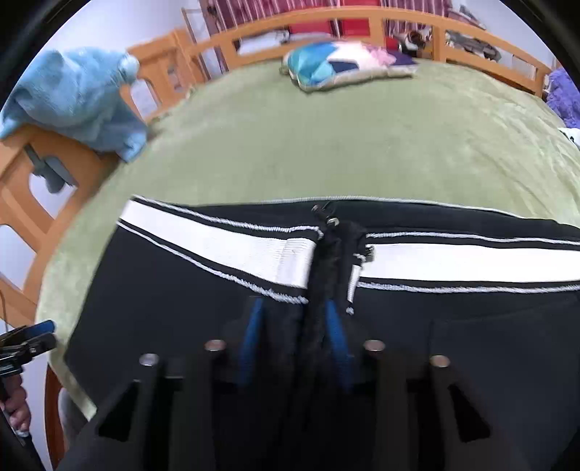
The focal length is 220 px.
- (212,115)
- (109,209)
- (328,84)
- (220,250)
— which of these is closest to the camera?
(220,250)

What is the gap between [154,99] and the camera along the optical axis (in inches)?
25.92

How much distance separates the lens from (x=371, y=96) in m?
0.37

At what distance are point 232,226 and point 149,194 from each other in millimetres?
246

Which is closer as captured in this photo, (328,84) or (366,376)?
(366,376)

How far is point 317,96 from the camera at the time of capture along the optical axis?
406mm

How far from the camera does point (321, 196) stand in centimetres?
22.0

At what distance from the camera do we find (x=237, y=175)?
274 mm

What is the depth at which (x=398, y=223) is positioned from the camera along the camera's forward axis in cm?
15.9

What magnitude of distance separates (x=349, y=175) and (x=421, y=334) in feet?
0.58

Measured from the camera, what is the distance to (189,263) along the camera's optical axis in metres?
0.18

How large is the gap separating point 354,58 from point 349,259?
536mm

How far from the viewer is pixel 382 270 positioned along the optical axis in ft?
0.48

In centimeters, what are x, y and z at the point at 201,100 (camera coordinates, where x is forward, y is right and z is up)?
(67.4, -36.0, 56.6)

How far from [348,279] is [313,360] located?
2.19 inches

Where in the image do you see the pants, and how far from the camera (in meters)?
(181, 308), 0.166 meters

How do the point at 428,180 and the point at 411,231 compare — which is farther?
the point at 428,180

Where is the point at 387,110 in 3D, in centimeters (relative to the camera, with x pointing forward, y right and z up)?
(31.9, 16.5, 24.1)
